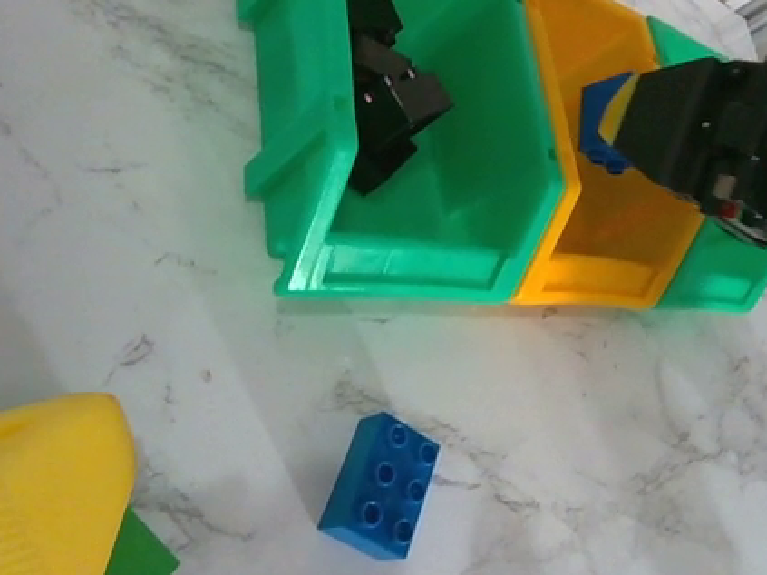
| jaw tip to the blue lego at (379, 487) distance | 20 cm |
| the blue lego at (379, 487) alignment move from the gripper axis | 4 cm left, 15 cm down |
